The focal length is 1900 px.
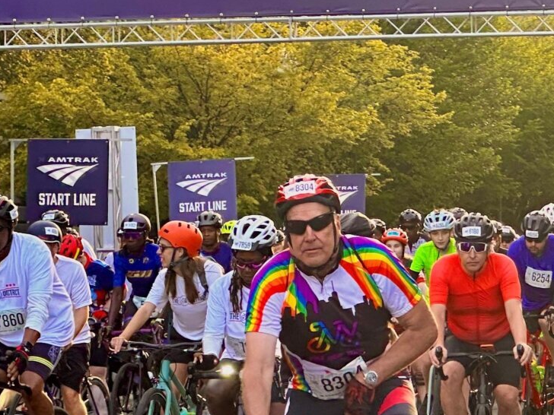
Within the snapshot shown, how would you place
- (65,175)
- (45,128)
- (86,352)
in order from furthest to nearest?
(45,128) > (65,175) > (86,352)

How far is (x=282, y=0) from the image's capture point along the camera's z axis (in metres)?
20.5

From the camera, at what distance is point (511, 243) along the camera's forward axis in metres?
17.4

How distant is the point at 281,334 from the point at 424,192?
55707mm

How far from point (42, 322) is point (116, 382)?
389cm

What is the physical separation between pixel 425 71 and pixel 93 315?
41.0 meters

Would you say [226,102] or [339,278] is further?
[226,102]

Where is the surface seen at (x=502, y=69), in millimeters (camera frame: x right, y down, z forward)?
(8020, -4902, 67818)

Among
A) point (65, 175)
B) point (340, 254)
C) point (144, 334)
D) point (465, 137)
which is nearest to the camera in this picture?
point (340, 254)

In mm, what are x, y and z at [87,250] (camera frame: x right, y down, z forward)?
(-1956, 445, 19647)

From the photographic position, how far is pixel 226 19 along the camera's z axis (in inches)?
814

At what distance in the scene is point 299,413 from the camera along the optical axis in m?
6.89

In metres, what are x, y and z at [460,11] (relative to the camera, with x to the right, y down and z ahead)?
(1.96, -2.09, 20.42)

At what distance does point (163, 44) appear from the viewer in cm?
2079

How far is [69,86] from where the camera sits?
147 ft

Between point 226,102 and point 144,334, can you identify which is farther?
point 226,102

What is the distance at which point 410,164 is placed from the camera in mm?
61828

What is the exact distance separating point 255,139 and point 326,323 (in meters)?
42.6

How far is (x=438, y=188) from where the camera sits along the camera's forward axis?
2449 inches

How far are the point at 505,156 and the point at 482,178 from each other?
5.38m

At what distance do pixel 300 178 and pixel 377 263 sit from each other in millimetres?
416

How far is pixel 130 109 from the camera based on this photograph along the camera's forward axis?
47315 millimetres

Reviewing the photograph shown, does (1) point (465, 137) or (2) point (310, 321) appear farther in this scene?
(1) point (465, 137)
